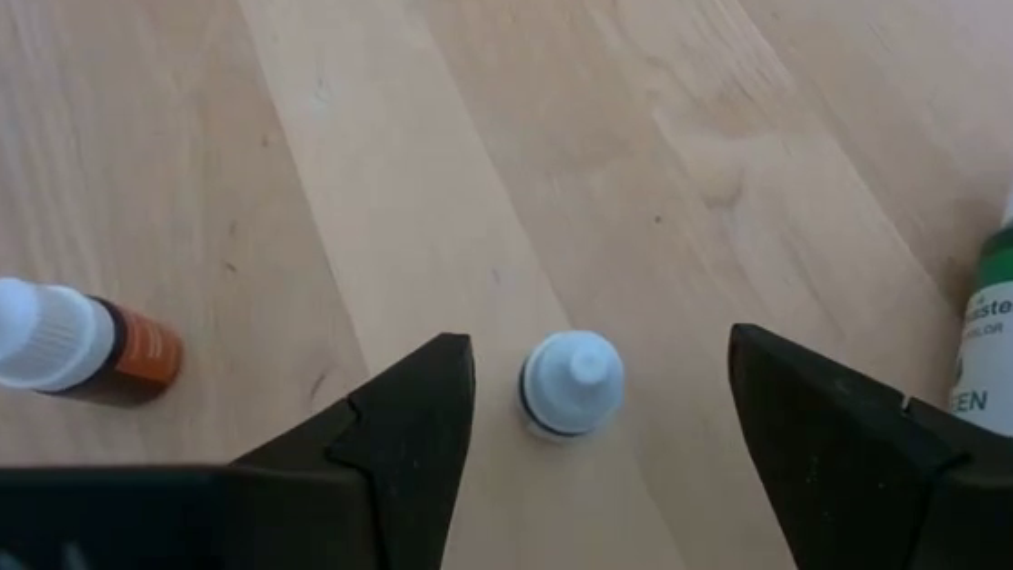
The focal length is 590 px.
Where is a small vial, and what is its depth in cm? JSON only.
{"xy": [55, 342], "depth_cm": 9.3}
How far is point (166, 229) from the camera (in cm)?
13.6
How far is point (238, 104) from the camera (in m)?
0.151
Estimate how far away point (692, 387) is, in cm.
13.3
